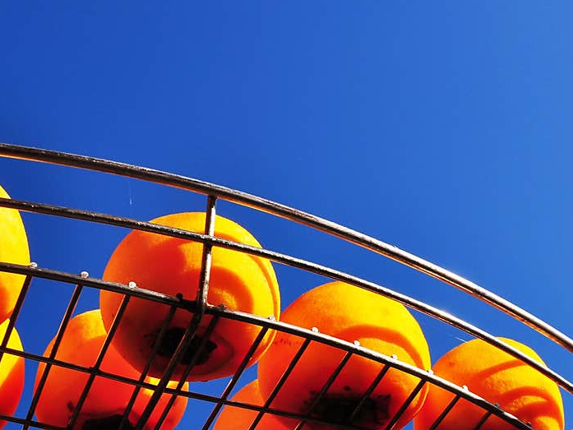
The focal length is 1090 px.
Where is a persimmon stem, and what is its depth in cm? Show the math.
Location: (349, 410)
Edges: (311, 409), (388, 412)
Apparent size = √((388 − 311)² + (412 − 409)²) = 77 px
True size ≈ 2.8 cm
Depth = focal length × true size / apparent size = 1090 × 2.8 / 77 = 39.6 cm
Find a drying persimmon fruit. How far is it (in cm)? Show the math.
Location: (184, 281)
Edges: (102, 291), (279, 309)
Apparent size = √((279 − 102)² + (309 − 291)²) = 178 px
True size ≈ 6.2 cm
Depth = focal length × true size / apparent size = 1090 × 6.2 / 178 = 38.0 cm
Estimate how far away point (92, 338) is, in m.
0.440
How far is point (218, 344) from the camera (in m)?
0.373
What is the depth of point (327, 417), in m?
0.402
